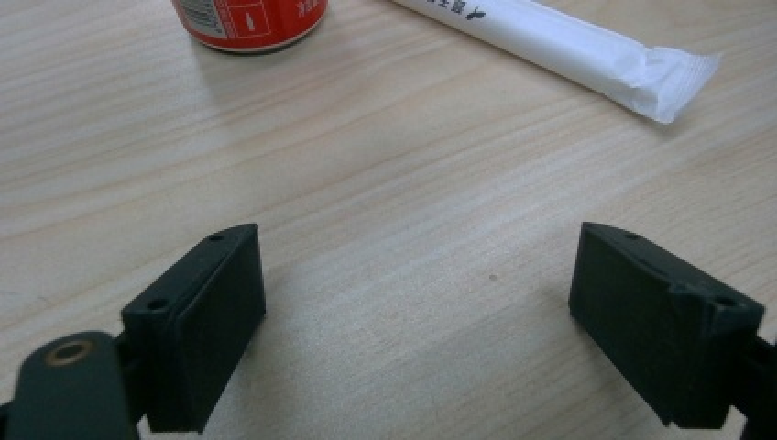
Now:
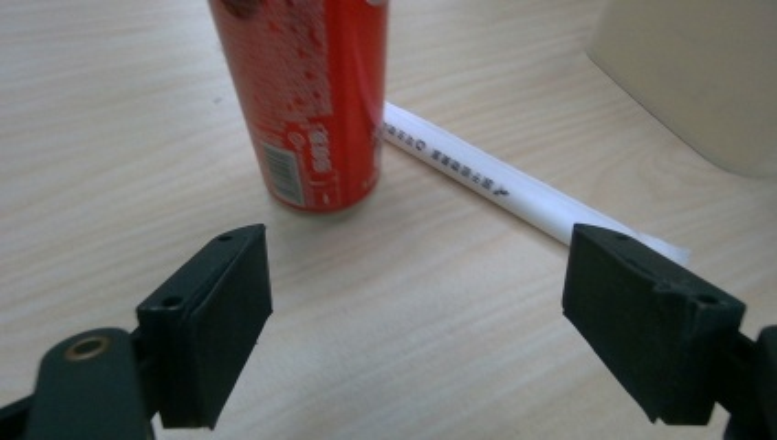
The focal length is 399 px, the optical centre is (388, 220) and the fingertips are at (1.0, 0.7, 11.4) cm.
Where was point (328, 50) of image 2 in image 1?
out of view
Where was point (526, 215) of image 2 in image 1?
[509, 41]
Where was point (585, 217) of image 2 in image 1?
[586, 38]
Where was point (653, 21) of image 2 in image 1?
out of view
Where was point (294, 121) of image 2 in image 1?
out of view
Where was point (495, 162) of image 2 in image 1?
out of view
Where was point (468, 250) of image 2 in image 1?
[433, 85]
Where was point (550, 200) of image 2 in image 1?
[539, 19]
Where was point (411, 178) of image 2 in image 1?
[366, 16]
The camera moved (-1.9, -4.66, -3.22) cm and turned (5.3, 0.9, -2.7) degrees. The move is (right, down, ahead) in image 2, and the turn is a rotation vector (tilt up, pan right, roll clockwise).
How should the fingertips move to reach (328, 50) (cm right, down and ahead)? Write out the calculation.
In image 1: out of view, so can't triangulate
Estimated depth ≈ 11.5 cm
Right of the camera = (x - centre x) · depth / focal length = (328 - 388) · 11.5 / 399 = -1.7 cm
Down from the camera = (y - centre y) · depth / focal length = (50 - 220) · 11.5 / 399 = -4.9 cm
Offset = (right, down, depth) - fingertips = (-1.7, -4.9, 11.5) - (1.0, 0.7, 11.4) = (-2.7, -5.6, 0.1) cm
Would the fingertips close on that exact spot? no
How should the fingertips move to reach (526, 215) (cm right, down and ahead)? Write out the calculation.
In image 1: (509, 41)
Lens distortion: small
Corrected for the turn = (509, 41) rotated by (-5.3, -0.9, 2.7) degrees = (505, 90)
Disparity in y = 90 - 215 = -125 px
Pixels from centre = 90 - 220 = -130 px
Depth = (focal length · move down - pixels from centre · move ahead) / disparity = (399 · (-4.66) - (-130) · (-3.22)) / (-125) = (-1859.34 - 418.6) / (-125) = -2277.94 / (-125) = 18.2 cm
Right of the camera = (x - centre x) · depth / focal length = (526 - 388) · 18.2 / 399 = 6.3 cm
Down from the camera = (y - centre y) · depth / focal length = (215 - 220) · 18.2 / 399 = -0.2 cm
Offset = (right, down, depth) - fingertips = (6.3, -0.2, 18.2) - (1.0, 0.7, 11.4) = (5.3, -0.9, 6.8) cm
Would the fingertips close on that exact spot? no
